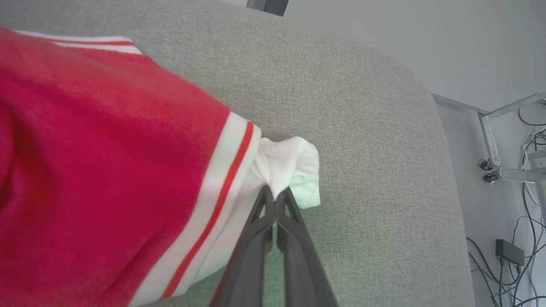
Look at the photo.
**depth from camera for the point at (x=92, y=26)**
15.7 centimetres.

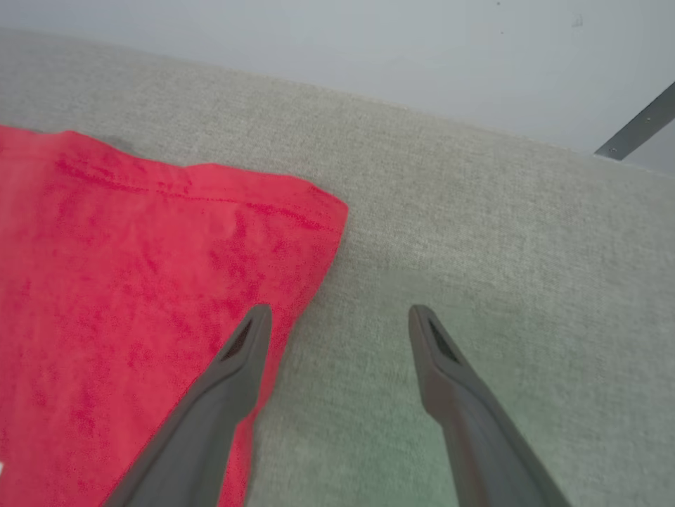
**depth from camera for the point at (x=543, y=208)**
18.7 centimetres.

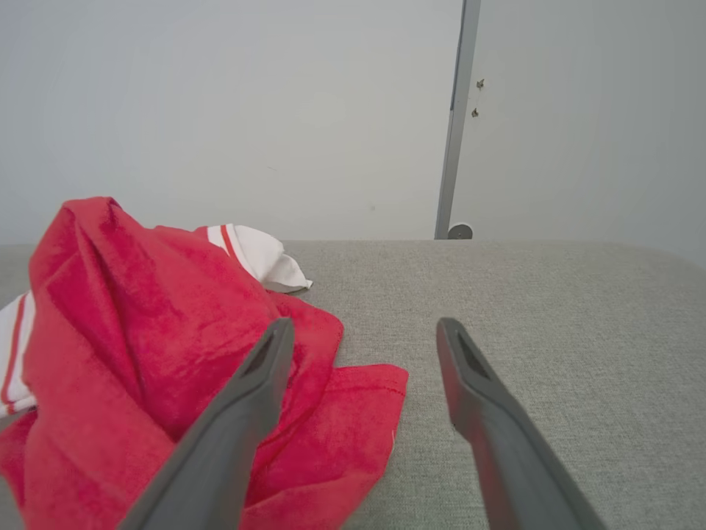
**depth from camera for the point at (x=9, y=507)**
16.6 centimetres.

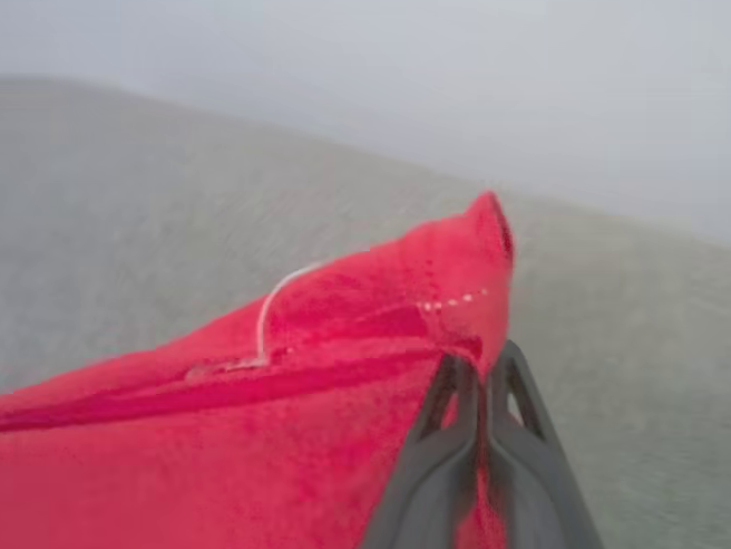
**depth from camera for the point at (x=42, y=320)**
29.1 centimetres.

